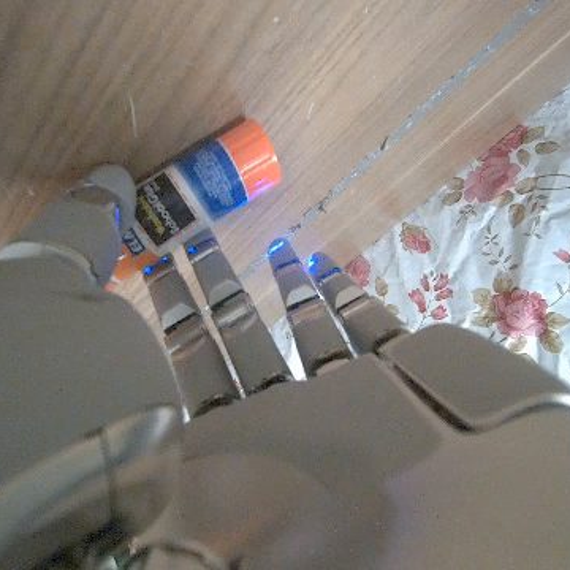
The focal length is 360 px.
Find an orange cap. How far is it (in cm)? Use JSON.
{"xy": [247, 144], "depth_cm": 13.2}
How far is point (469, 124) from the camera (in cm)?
32.3
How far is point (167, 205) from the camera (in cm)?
12.9
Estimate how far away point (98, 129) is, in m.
0.115
